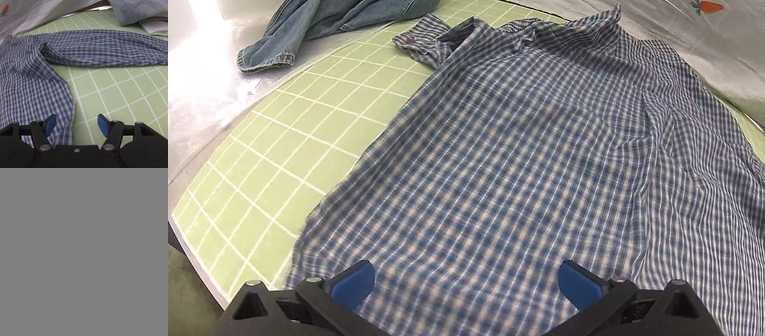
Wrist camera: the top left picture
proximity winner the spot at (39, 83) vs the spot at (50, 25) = spot at (39, 83)
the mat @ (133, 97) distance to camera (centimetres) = 17.8
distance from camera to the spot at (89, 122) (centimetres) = 16.6
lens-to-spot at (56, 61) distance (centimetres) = 24.2
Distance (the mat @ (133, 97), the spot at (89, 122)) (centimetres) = 8.9
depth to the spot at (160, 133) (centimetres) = 13.1
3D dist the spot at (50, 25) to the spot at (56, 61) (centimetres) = 30.0
